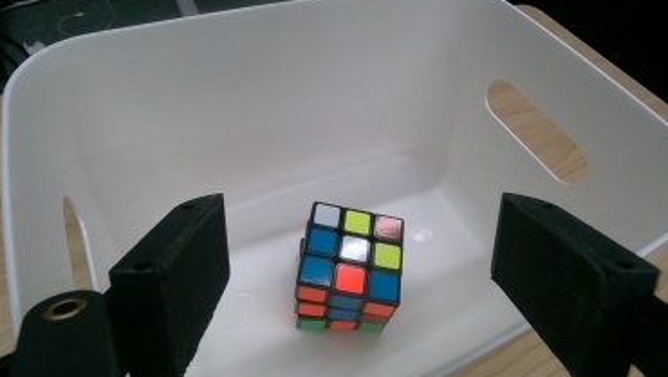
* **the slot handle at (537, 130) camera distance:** 40 centimetres
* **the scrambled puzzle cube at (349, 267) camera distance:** 21 centimetres
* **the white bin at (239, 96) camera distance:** 23 centimetres
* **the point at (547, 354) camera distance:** 26 centimetres
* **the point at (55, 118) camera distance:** 17 centimetres
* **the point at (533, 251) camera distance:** 9 centimetres
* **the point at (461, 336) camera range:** 26 centimetres
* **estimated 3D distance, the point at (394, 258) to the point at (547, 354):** 14 centimetres
